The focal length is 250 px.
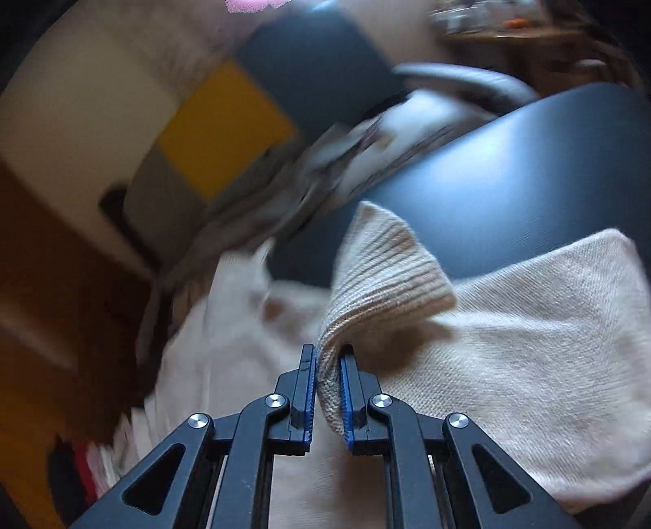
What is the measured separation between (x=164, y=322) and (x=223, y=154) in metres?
0.59

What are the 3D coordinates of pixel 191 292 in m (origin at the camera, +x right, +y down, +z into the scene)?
(-0.388, 0.020, 0.669)

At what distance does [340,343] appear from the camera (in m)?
0.11

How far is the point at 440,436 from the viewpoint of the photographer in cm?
6.4

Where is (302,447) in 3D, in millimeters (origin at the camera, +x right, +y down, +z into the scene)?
(-6, 49, 65)

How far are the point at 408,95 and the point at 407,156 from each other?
259mm

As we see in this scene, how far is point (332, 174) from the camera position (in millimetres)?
472

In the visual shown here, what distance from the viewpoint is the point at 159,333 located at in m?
0.75

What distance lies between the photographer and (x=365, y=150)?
1.520 ft

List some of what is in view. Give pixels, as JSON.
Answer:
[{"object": "dark glossy worktop", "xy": [529, 179]}]

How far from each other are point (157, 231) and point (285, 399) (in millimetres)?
970

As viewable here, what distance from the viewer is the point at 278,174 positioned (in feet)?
1.96

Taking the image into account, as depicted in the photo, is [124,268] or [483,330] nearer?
[483,330]

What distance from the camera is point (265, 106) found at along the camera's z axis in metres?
0.55

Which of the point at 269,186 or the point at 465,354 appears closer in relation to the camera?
the point at 465,354

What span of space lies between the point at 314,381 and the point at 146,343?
2.779 ft

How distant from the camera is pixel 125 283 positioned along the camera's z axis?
42.49 inches

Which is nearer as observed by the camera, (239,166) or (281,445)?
(281,445)
